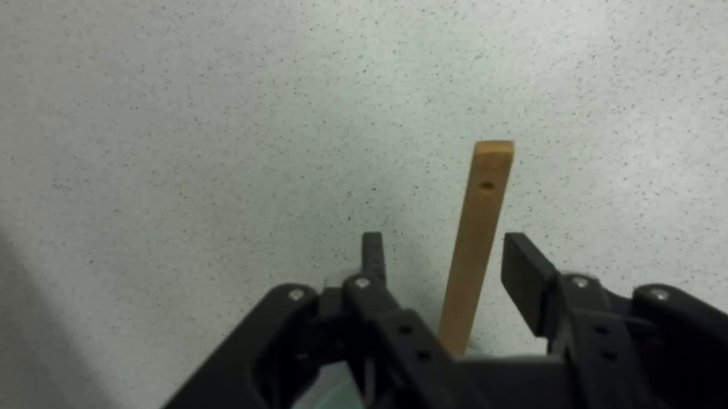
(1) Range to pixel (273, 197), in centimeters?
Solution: Approximately 32.6 centimeters.
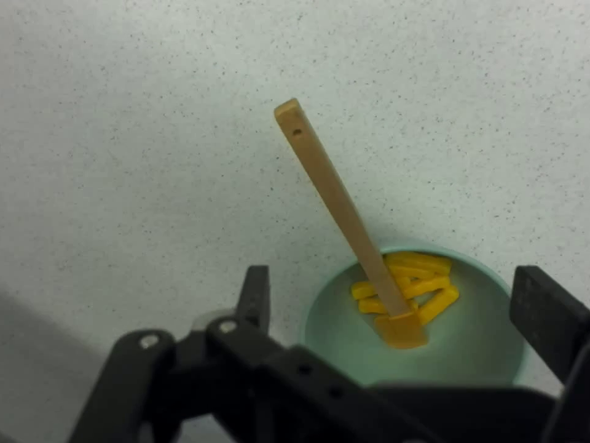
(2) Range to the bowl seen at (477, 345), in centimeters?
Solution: Approximately 37.5 centimeters.
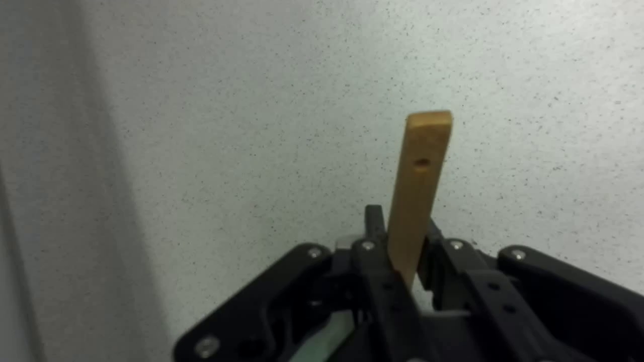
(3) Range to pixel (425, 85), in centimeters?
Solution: Approximately 29.5 centimeters.
